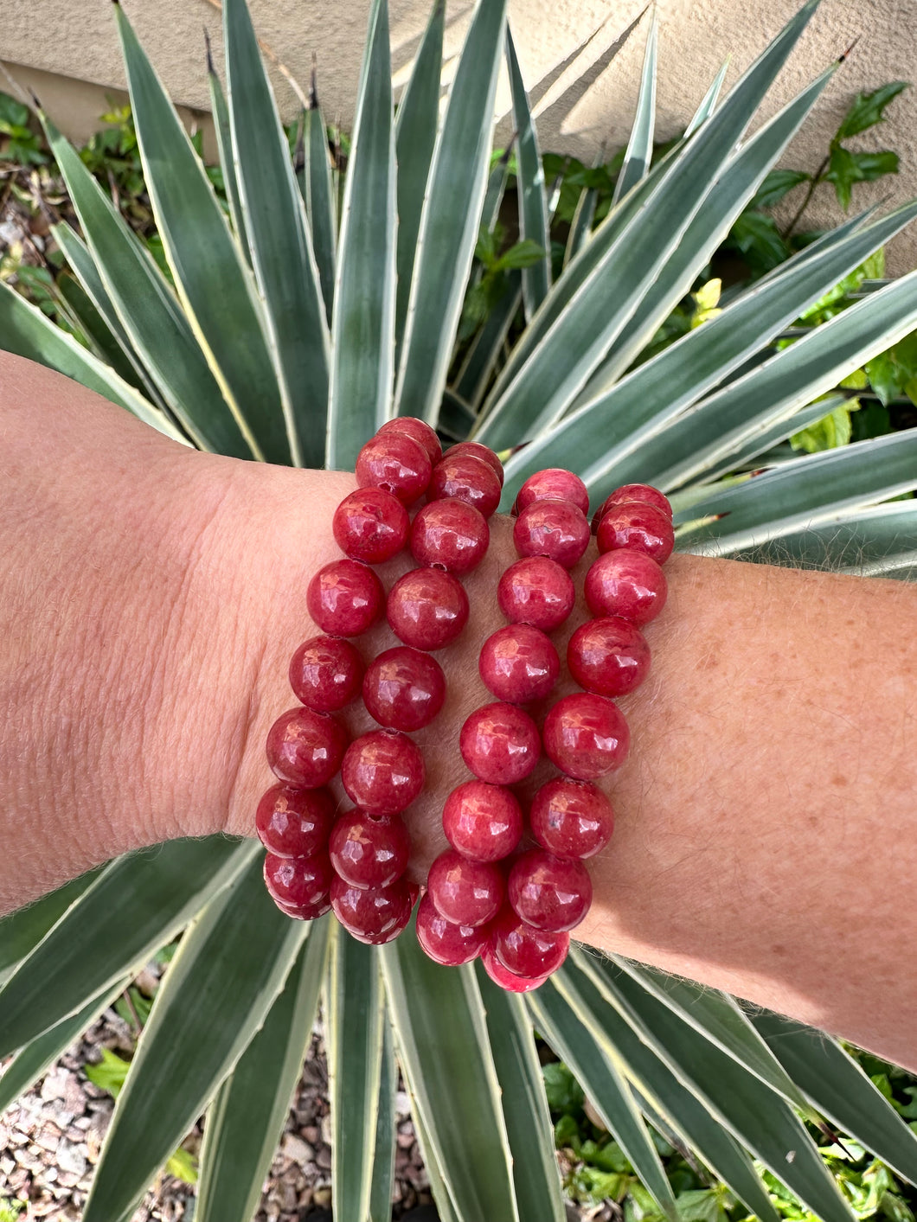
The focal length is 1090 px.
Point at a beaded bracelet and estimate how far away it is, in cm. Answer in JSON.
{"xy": [500, 739], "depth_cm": 13.1}
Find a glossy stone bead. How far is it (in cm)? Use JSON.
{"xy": [426, 609], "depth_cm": 13.5}
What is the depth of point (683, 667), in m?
0.141
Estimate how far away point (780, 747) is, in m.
0.135
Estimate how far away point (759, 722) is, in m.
0.136
